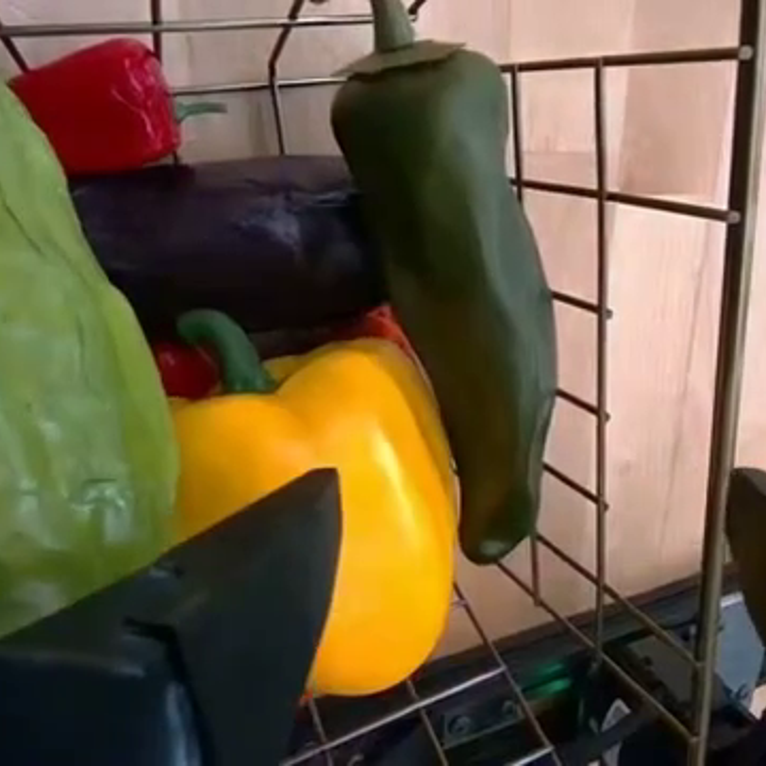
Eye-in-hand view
| lateral correction for the long dark green pepper located at (x=450, y=269) | left |
| lateral correction for the purple eggplant located at (x=228, y=235) | left |
| lateral correction for the red pepper located at (x=101, y=105) | left |
| lateral correction for the yellow bell pepper located at (x=390, y=511) | left |
| end effector to the yellow bell pepper located at (x=390, y=511) axial | 3 cm |
| Wrist-cam up/down from the tool axis toward the long dark green pepper located at (x=450, y=269) | up |
| remaining stroke from the fingertips to the red pepper located at (x=101, y=105) | 7 cm |
| the purple eggplant located at (x=228, y=235) forward separation from the fingertips along the approach axis | 7 cm |
